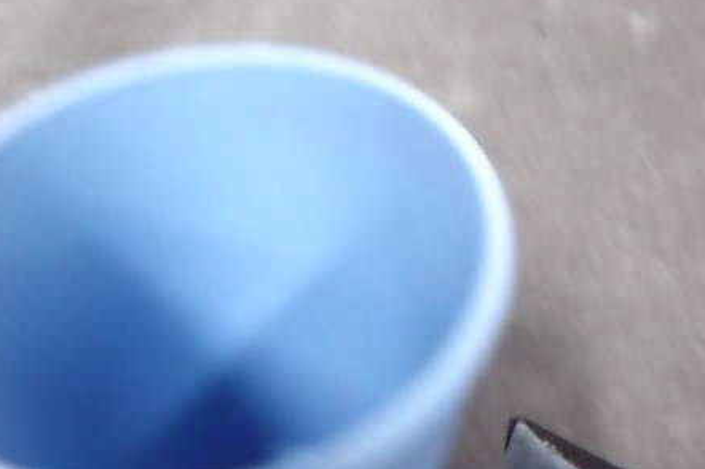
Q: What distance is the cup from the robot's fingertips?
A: 2.9 centimetres, roughly.
